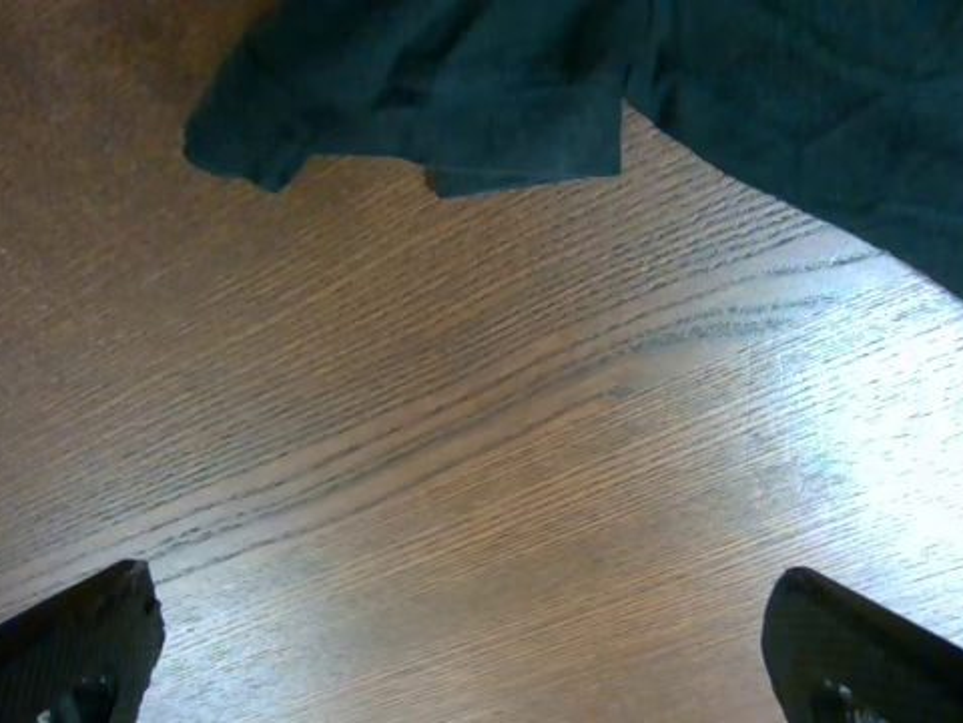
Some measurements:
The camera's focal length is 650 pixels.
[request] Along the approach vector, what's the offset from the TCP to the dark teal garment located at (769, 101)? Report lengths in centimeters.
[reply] 9.9 cm.
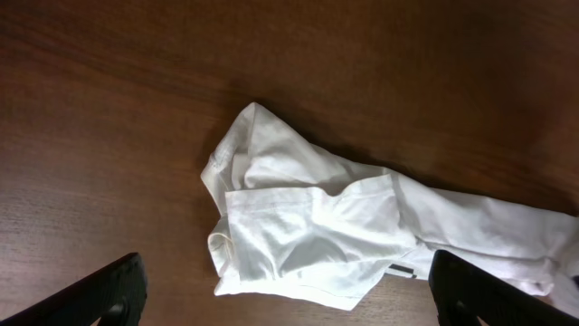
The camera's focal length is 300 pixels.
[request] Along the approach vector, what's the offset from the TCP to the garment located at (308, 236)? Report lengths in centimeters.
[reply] 15.1 cm.
